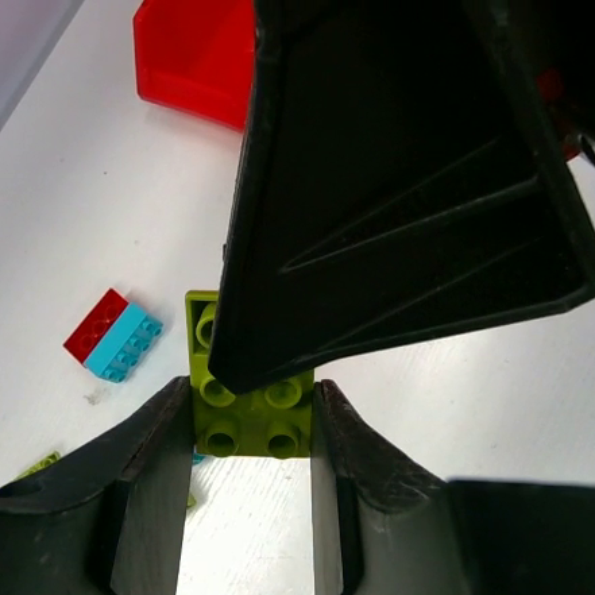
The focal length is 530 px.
Q1. Subtracting the camera distance of the small cyan block @ x=135, y=329 from that of the lime green lego @ x=265, y=421, is the result positive or negative?
(A) negative
(B) positive
A1. A

Q2. To approach the lime green lego @ x=265, y=421 from the side facing the small cyan block @ x=135, y=329, do I come in from the right or left, in the camera view?
(A) left
(B) right
A2. A

Q3. If the lime green lego @ x=265, y=421 and the small cyan block @ x=135, y=329 swapped places, which way would the lime green lego @ x=265, y=421 have to move across the image, left or right?
(A) right
(B) left
A3. B

